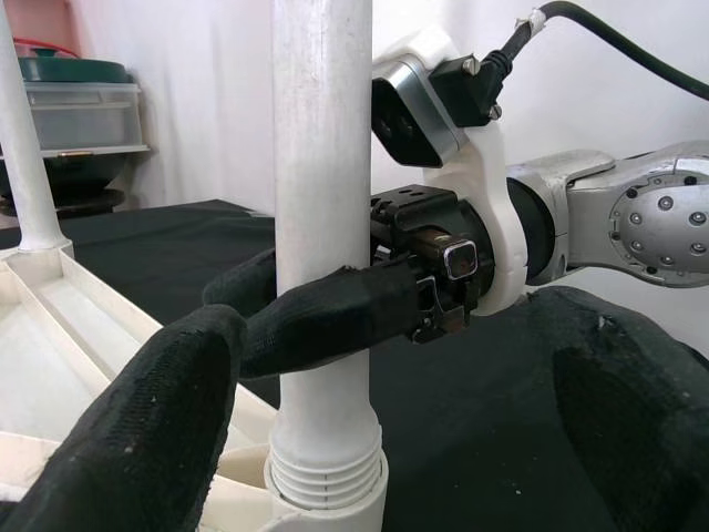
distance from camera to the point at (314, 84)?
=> 148 mm
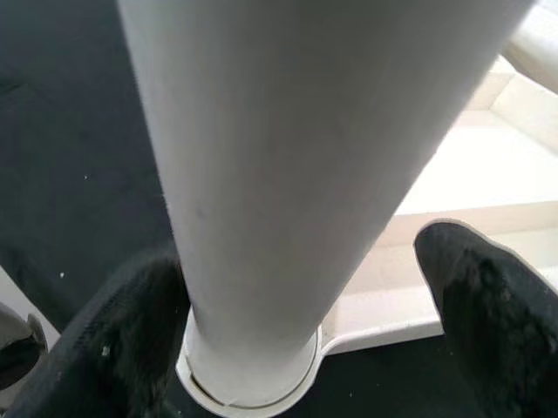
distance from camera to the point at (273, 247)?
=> 56 mm
